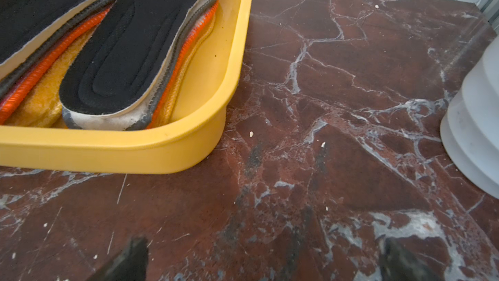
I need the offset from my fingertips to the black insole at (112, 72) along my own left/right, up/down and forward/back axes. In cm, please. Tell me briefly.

11.2 centimeters to the left, 3.8 centimeters up and 10.4 centimeters forward.

